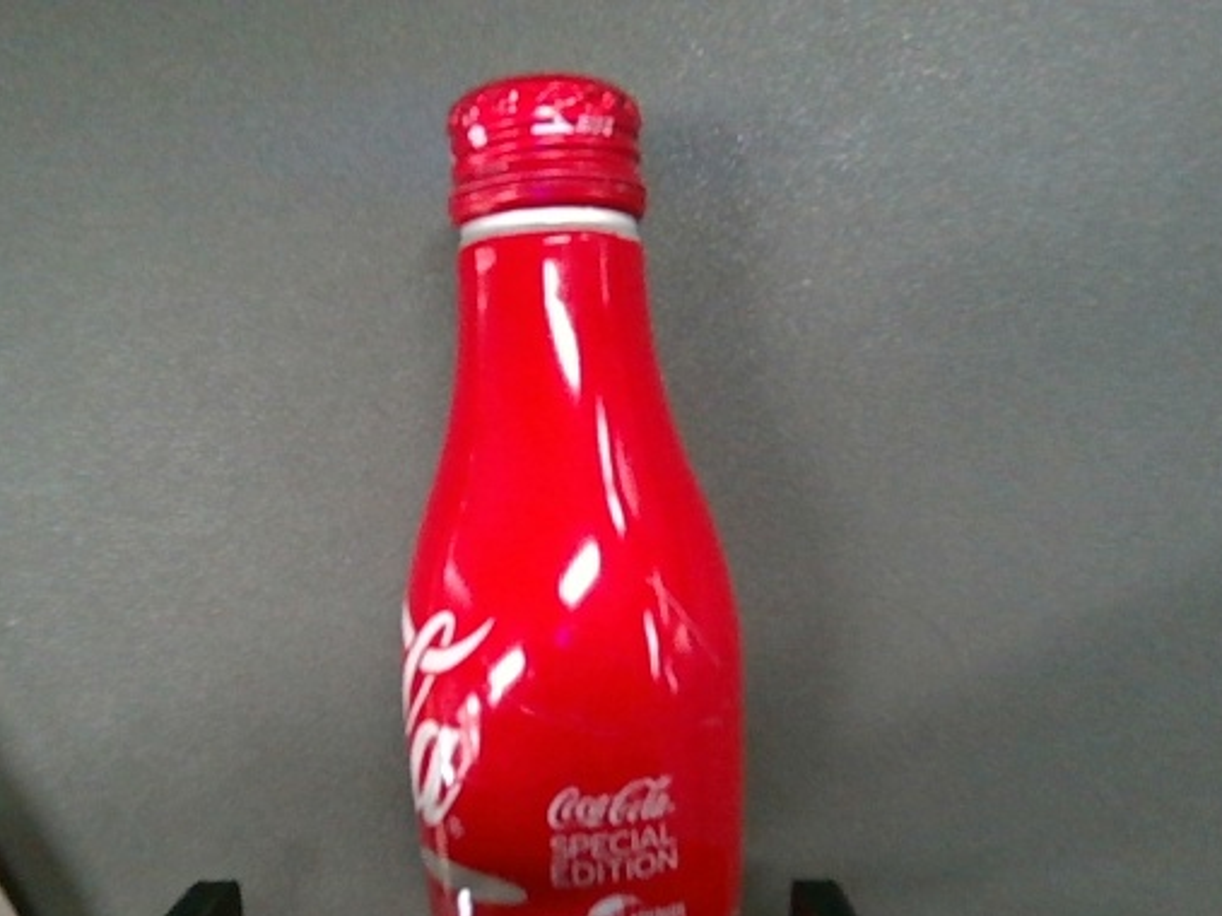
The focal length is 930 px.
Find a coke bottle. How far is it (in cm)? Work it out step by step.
Position in the image: (572, 649)
Opposite edges: (404, 620), (734, 613)
Size in pixels = √((734 − 404)² + (620 − 613)²) = 330 px
Real size ≈ 4.6 cm
Distance = focal length × real size / size in pixels = 930 × 4.6 / 330 = 13.0 cm
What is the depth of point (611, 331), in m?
0.123
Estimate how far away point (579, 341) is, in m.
0.121
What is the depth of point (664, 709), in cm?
12.0
